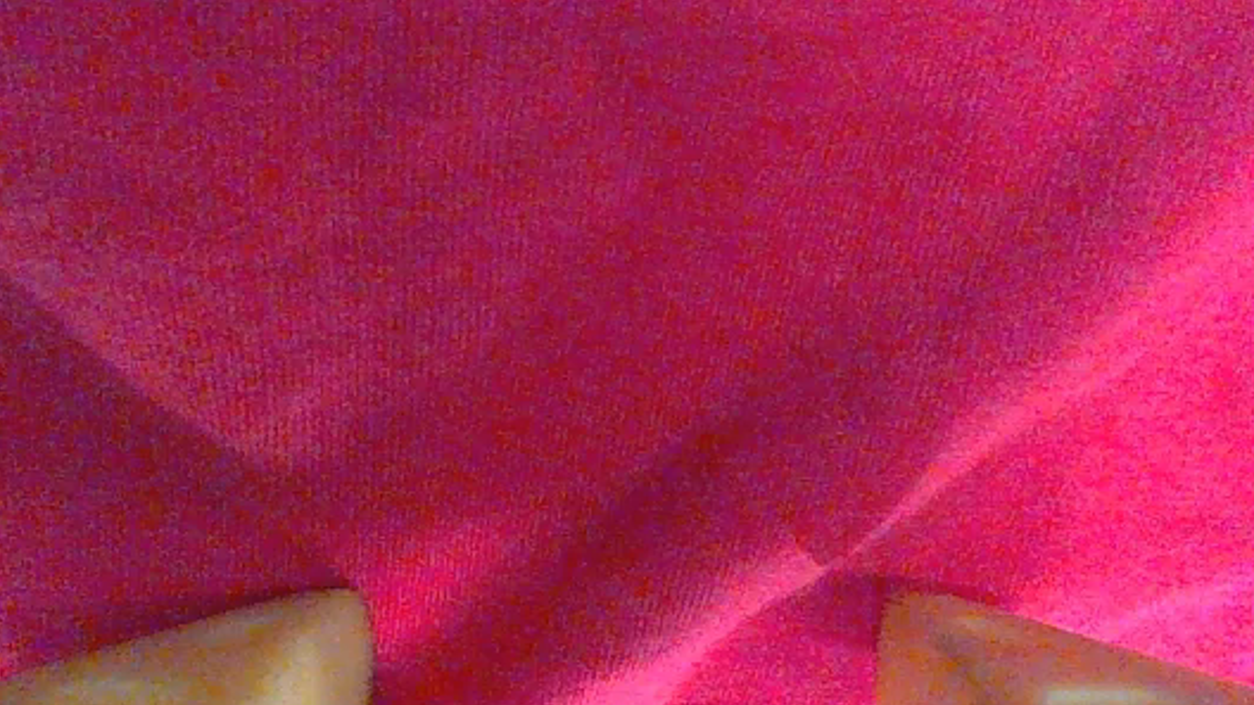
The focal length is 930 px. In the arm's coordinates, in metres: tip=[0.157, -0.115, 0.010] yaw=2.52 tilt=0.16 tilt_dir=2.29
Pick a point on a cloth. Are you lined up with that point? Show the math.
Cloth: pixel (623, 205)
Spot straight below the gripper: (618, 639)
Error right in the image ≈ 0.000 m
Error up in the image ≈ 0.046 m
Image right, in the arm's axes = (cos(yaw), sin(yaw)) = (cos(2.52), sin(2.52)) = (-0.813, 0.582)
Image up, in the arm's axes = (-sin(yaw), cos(yaw)) = (-0.582, -0.813)
Move = error right × image right + error up × image up = 0.000 × (-0.813, 0.582) + 0.046 × (-0.582, -0.813) = (-0.027, -0.037) m
New position = tip + move = (0.157, -0.115) + (-0.027, -0.037) = (0.130, -0.152) m
Distance to move = √((-0.027)² + (-0.037)²) = 0.046 m
Lined up (within 0.02 m)? 0.046 ≥ 0.02, so no
